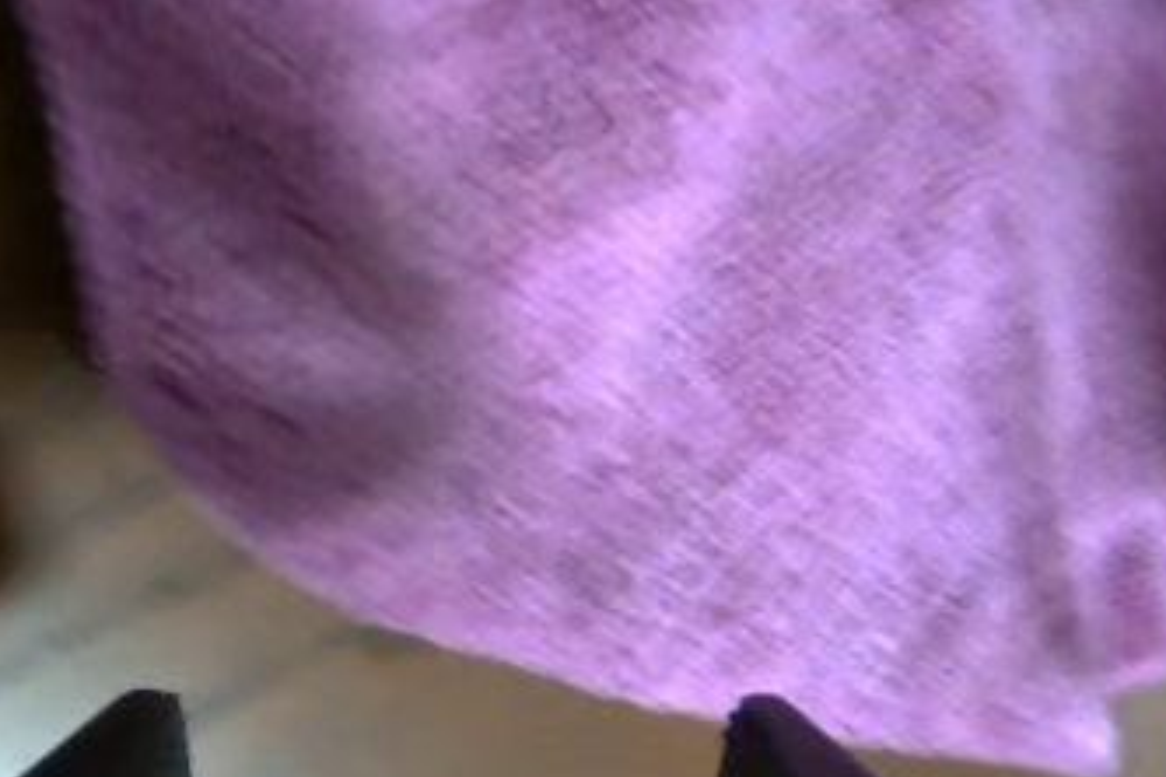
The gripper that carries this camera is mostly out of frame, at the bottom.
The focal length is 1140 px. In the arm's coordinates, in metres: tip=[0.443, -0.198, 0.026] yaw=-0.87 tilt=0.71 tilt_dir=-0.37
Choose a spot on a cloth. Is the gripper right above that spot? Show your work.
Cloth: pixel (702, 162)
Going straight down, the gripper lands at: (230, 613)
Gap right in the picture ≈ 0.060 m
Gap up in the picture ≈ 0.050 m
Picture right, in the arm's axes = (cos(yaw), sin(yaw)) = (cos(-0.87), sin(-0.87)) = (0.645, -0.764)
Picture up, in the arm's axes = (-sin(yaw), cos(yaw)) = (0.764, 0.645)
Move = gap right × picture right + gap up × picture up = 0.060 × (0.645, -0.764) + 0.050 × (0.764, 0.645) = (0.077, -0.014) m
Target = tip + move = (0.443, -0.198) + (0.077, -0.014) = (0.520, -0.212) m
Length of the move = √(0.077² + (-0.014)²) = 0.078 m
Lined up (within 0.02 m)? 0.078 ≥ 0.02, so no
